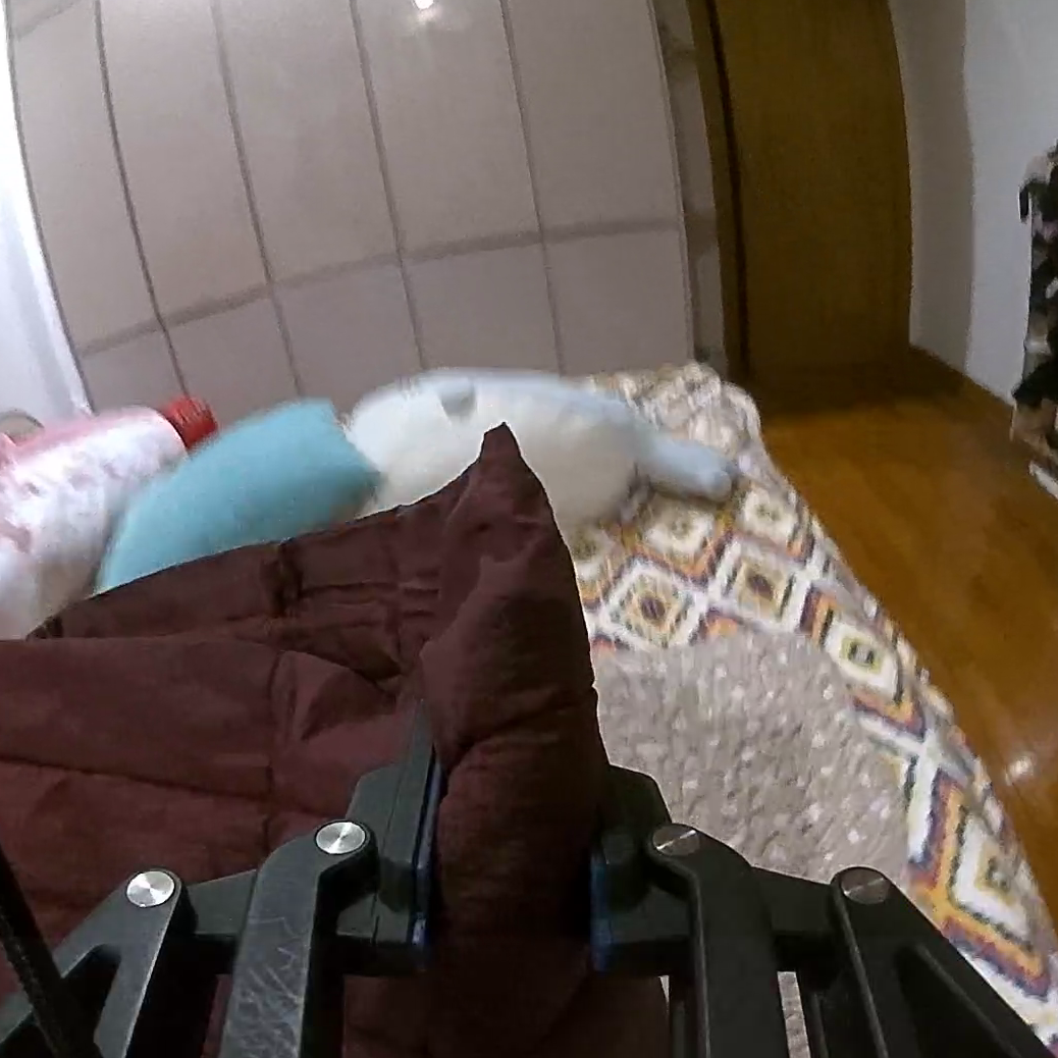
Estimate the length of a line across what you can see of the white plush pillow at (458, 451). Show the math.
True size ≈ 34.3 cm
Endpoints: (350, 440), (635, 470)
Apparent size = √((635 - 350)² + (470 - 440)²) = 287 px
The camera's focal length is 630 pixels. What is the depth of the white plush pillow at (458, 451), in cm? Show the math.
Distance = focal length × true size / apparent size = 630 × 34.3 / 287 = 75.3 cm
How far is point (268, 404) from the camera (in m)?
1.949
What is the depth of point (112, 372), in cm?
185.5
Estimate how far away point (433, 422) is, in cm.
72.1
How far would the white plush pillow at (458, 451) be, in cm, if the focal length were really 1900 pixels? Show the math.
Distance = focal length × true size / apparent size = 1900 × 34.3 / 287 = 227.1 cm
